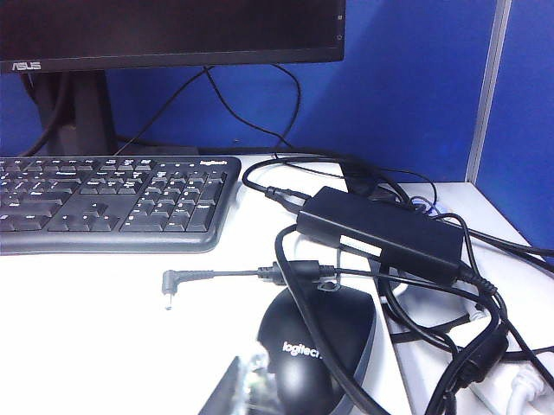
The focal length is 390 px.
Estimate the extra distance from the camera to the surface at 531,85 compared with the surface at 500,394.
21 cm
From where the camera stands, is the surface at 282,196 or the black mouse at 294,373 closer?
the black mouse at 294,373
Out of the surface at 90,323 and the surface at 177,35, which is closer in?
the surface at 90,323
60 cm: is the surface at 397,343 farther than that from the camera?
no
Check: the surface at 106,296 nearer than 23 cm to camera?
no
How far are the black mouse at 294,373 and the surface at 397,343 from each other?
16 cm
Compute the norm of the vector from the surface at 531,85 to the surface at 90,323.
49 cm
